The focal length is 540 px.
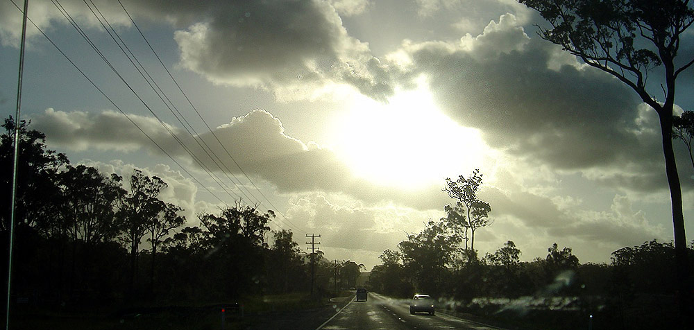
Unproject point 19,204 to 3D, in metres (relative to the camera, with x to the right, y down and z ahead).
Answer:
(-29.30, 3.50, 48.03)

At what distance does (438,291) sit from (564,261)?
38994mm

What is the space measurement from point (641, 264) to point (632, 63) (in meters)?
47.7

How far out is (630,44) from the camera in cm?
2844

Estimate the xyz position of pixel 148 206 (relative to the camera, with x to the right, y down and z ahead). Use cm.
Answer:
(-2721, 575, 7356)

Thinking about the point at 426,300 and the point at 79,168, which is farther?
the point at 79,168

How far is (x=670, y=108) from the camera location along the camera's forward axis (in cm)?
2738

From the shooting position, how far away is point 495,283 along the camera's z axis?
51.1 metres

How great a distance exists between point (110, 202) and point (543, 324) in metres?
56.3

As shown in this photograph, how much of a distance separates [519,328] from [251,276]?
48.0 metres

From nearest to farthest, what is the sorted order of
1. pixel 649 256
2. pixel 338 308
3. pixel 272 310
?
pixel 272 310 < pixel 338 308 < pixel 649 256

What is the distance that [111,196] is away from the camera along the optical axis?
69000mm

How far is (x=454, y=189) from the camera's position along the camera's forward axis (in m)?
61.2

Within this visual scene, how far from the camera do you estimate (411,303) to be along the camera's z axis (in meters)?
43.2

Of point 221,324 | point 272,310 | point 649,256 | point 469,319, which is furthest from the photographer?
point 649,256

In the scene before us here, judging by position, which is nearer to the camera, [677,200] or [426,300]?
[677,200]

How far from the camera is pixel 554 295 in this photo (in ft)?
126

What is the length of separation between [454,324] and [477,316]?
1254 centimetres

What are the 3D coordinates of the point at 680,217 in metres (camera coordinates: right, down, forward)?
(15.99, 2.51, 25.78)

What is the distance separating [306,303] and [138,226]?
90.7 feet

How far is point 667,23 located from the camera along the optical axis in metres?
27.7

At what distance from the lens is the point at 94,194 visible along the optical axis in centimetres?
6675

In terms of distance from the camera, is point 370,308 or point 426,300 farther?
point 370,308
